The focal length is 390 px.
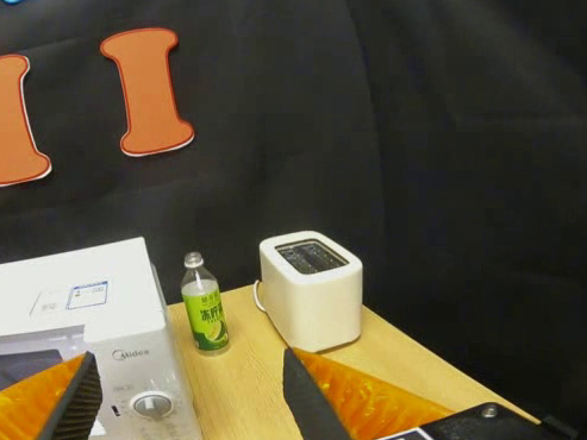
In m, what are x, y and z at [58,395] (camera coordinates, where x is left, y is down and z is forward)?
(0.073, 0.071, 0.098)

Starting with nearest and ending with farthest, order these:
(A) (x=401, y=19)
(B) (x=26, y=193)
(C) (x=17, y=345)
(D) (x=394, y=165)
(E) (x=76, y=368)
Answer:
(E) (x=76, y=368)
(C) (x=17, y=345)
(B) (x=26, y=193)
(A) (x=401, y=19)
(D) (x=394, y=165)

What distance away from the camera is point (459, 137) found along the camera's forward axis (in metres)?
0.82

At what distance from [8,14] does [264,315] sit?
35.78 inches

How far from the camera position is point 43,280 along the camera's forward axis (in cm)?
41.7

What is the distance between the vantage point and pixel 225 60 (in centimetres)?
79.6

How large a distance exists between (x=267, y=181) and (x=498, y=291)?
25.76 inches

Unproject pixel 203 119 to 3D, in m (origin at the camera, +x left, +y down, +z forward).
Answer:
(0.197, -0.257, 0.804)

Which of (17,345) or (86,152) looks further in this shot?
(86,152)

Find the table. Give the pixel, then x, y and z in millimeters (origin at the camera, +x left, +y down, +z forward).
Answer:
(275,429), at (1, 300, 414)

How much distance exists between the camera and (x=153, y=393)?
0.32 m

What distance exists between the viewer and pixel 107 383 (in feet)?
0.97

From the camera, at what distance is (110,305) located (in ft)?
1.14

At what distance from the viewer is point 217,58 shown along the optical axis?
30.94 inches

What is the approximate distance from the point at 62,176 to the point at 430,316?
1024 mm

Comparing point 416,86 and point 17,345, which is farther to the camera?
point 416,86

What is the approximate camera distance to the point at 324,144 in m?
0.96

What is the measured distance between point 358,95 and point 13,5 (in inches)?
35.41
